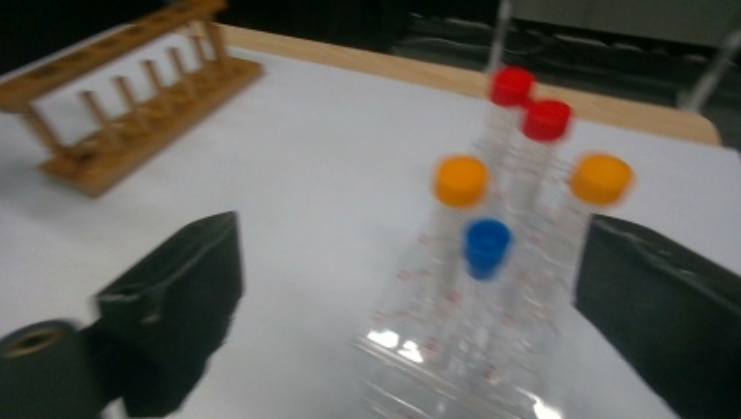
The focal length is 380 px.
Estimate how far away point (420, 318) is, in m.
0.16
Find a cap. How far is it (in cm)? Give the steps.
Pixel: (603, 173)
Opposite edges: (586, 200), (614, 158)
Apparent size = sqrt((614 - 586)^2 + (200 - 158)^2) = 50 px
Physical size: about 1.9 cm
Depth = focal length * physical size / apparent size = 380 * 1.9 / 50 = 14.4 cm
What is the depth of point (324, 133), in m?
0.38
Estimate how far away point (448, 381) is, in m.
0.14
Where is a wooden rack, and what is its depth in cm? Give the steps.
Pixel: (91, 163)
Opposite edges: (44, 142), (223, 43)
Apparent size = sqrt((223 - 44)^2 + (142 - 43)^2) = 205 px
Physical size: about 18.8 cm
Depth = focal length * physical size / apparent size = 380 * 18.8 / 205 = 34.8 cm
